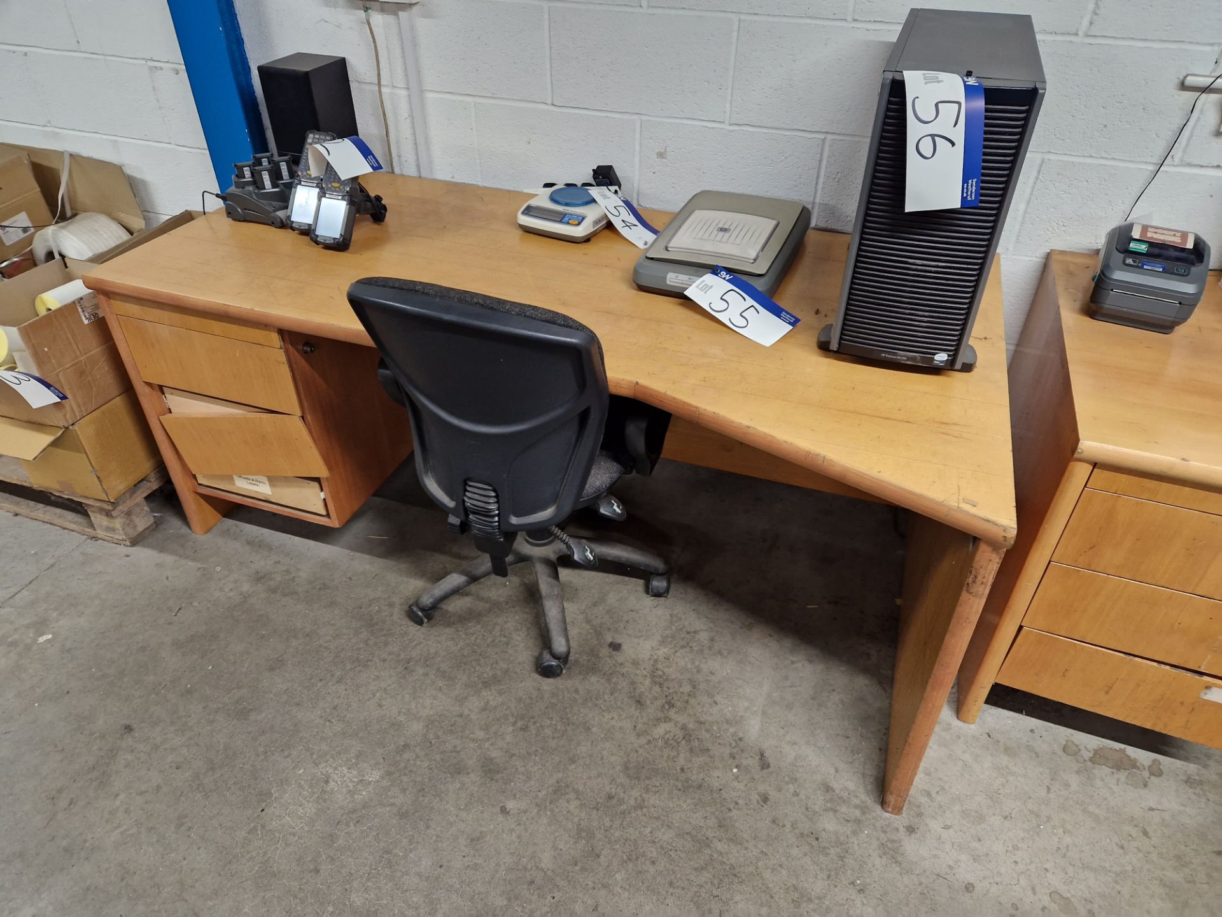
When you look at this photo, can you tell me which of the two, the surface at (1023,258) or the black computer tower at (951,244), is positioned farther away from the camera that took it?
surface at (1023,258)
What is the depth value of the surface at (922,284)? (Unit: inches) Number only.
56.3
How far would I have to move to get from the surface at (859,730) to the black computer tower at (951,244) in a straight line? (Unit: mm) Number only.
902
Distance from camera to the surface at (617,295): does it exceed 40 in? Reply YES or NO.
YES
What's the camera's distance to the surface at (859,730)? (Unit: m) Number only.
1.811
